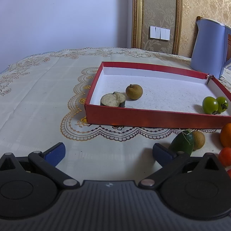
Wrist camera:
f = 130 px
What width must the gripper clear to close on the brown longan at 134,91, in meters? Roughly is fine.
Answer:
It's about 0.03 m across.
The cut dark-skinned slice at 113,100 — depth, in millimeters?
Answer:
Its depth is about 173 mm.
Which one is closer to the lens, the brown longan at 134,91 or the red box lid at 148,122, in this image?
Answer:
The red box lid is nearer the lens.
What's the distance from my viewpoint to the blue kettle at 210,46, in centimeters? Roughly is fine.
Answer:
Somewhere near 33 cm.
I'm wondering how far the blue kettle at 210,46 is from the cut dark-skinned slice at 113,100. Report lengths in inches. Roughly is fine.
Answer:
Around 18 in, point to point.
